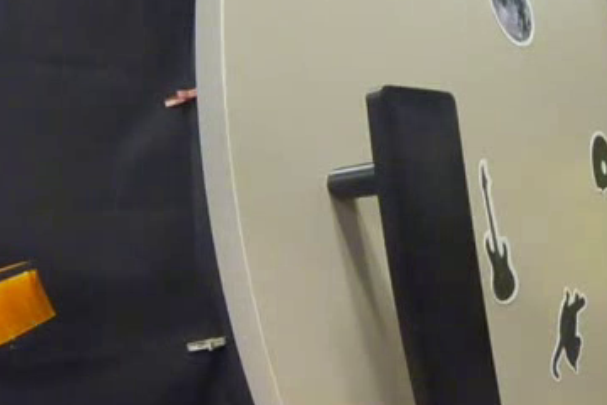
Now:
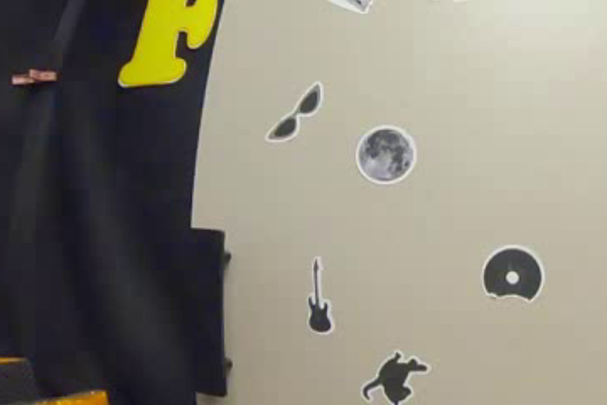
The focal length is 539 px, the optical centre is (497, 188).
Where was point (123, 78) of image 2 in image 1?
hidden
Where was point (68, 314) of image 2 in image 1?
hidden
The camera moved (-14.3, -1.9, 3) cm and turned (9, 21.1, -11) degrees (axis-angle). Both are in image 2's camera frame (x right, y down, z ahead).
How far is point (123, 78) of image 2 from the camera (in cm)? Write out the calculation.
In image 1: hidden, so can't triangulate
Estimated depth ≈ 96.8 cm
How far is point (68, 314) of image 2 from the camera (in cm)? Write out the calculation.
In image 1: hidden, so can't triangulate
Estimated depth ≈ 86.9 cm
